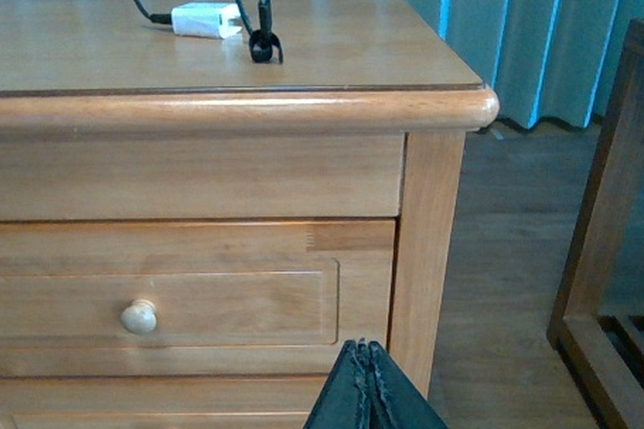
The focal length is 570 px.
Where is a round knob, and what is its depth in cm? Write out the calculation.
Location: (139, 317)
Edges: (138, 299), (138, 334)
Apparent size = 334 - 299 = 35 px
True size ≈ 2.6 cm
Distance = focal length × true size / apparent size = 570 × 2.6 / 35 = 42.3 cm
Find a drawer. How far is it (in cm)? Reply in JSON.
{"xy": [249, 296], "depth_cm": 42.1}
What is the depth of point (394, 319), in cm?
43.3
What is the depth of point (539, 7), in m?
1.37
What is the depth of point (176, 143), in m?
0.36
